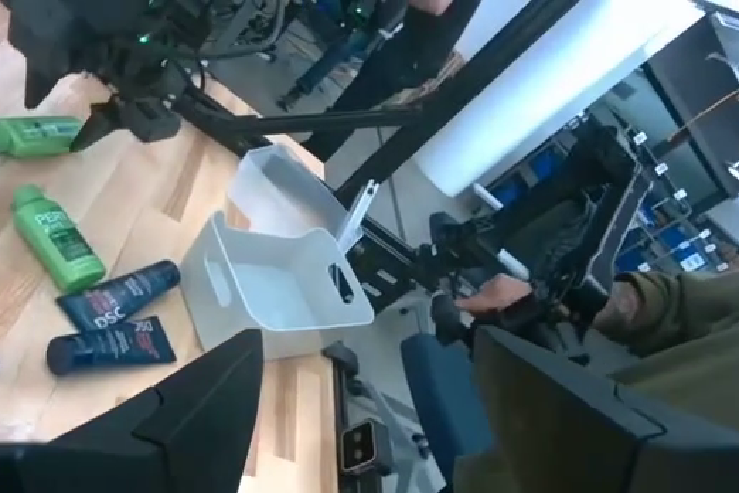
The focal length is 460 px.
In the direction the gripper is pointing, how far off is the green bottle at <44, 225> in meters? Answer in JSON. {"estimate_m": 0.261}
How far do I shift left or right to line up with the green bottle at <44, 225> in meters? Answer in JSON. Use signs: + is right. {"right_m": -0.246}
